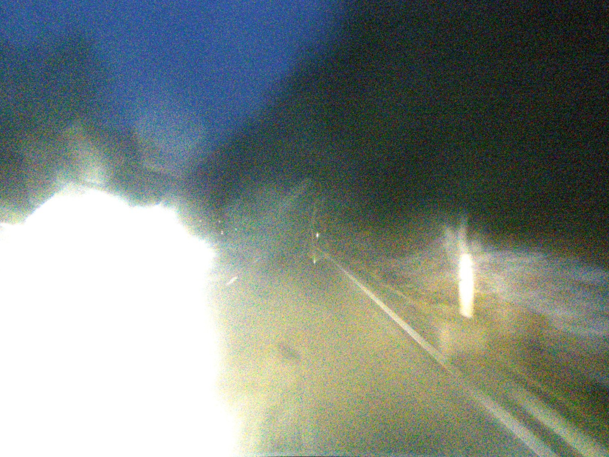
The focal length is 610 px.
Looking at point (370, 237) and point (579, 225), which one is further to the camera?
point (370, 237)

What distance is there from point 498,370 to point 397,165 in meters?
34.7

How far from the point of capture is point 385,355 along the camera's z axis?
747 cm

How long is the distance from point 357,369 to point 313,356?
0.77m

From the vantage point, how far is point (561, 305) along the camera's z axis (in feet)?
33.8

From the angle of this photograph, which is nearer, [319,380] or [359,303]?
[319,380]

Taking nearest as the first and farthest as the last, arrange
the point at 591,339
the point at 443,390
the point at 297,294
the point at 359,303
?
the point at 443,390 → the point at 591,339 → the point at 359,303 → the point at 297,294

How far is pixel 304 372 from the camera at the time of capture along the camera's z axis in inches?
262

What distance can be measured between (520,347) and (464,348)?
2.80 feet

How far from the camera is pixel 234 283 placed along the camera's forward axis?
1708 cm

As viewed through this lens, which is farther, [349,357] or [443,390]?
[349,357]

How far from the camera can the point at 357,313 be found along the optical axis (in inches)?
440

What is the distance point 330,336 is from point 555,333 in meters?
3.18

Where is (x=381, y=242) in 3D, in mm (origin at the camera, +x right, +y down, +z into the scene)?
(5693, 982, 45232)

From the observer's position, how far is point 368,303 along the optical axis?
40.9 feet

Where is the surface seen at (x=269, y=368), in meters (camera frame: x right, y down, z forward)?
(-0.39, 1.48, 6.81)

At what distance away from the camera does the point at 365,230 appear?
60.6 m

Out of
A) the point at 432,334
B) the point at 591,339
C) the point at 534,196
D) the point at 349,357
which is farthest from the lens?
the point at 534,196

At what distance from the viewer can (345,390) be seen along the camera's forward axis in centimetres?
612

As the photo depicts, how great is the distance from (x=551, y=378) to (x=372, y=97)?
96.2ft

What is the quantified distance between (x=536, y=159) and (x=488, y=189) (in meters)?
2.77

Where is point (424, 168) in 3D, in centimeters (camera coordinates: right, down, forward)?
(676, -323, 3450)

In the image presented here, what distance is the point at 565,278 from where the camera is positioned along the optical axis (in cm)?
1205
